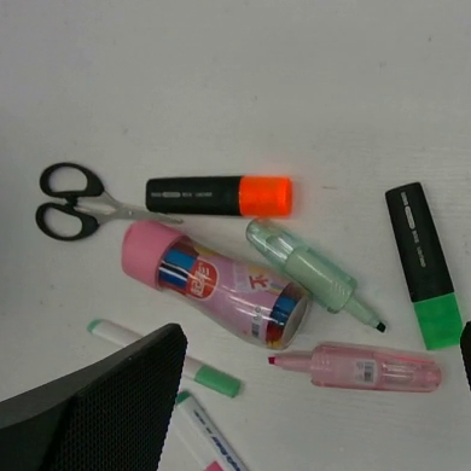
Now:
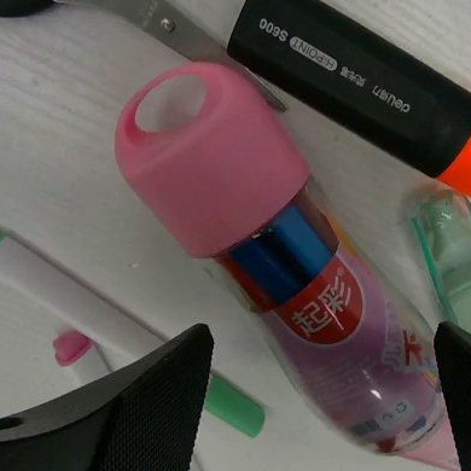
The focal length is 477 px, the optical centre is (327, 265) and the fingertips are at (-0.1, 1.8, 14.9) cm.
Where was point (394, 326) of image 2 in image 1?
[241, 275]
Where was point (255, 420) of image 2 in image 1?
[230, 385]
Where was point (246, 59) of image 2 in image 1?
[156, 209]
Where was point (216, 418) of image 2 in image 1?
[203, 386]
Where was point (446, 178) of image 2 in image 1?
[243, 213]
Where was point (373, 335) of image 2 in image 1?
[226, 281]
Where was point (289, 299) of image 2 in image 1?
[186, 285]
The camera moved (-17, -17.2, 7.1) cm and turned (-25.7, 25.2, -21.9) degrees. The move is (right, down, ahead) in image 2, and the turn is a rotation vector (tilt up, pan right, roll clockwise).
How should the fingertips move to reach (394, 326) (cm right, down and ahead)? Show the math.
Same point in image 1: (241, 275)
Lens distortion: small
With the camera's turn undone = (241, 275) rotated by (25.7, -25.2, 21.9) degrees = (14, -73)
Disparity in y = -73 − 326 = -399 px
Pixels from centre = -73 − 265 = -338 px
Depth = (focal length × move down − pixels from centre × move ahead) / disparity = (477 × (-17.2) − (-338) × 7.1) / (-399) = (-8204.4 − (-2399.8)) / (-399) = -5804.6 / (-399) = 14.5 cm
Right of the camera = (x − centre x) × depth / focal length = (394 − 327) × 14.5 / 477 = 2.0 cm
Down from the camera = (y − centre y) × depth / focal length = (326 − 265) × 14.5 / 477 = 1.9 cm
Offset = (right, down, depth) − fingertips = (2.0, 1.9, 14.5) − (-0.1, 1.8, 14.9) = (2.1, 0.1, -0.4) cm
Is that point where the fingertips would close? maybe
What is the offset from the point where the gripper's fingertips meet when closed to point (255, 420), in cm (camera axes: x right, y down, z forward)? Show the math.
Same point in image 1: (230, 385)
Lens distortion: small
With the camera's turn undone = (230, 385) rotated by (25.7, -25.2, 21.9) degrees = (-33, 66)
Disparity in y = 66 − 420 = -354 px
Pixels from centre = 66 − 265 = -199 px
Depth = (focal length × move down − pixels from centre × move ahead) / disparity = (477 × (-17.2) − (-199) × 7.1) / (-354) = (-8204.4 − (-1412.9)) / (-354) = -6791.5 / (-354) = 19.2 cm
Right of the camera = (x − centre x) × depth / focal length = (255 − 327) × 19.2 / 477 = -2.9 cm
Down from the camera = (y − centre y) × depth / focal length = (420 − 265) × 19.2 / 477 = 6.2 cm
Offset = (right, down, depth) − fingertips = (-2.9, 6.2, 19.2) − (-0.1, 1.8, 14.9) = (-2.8, 4.4, 4.3) cm
Is that point where the fingertips would close? no
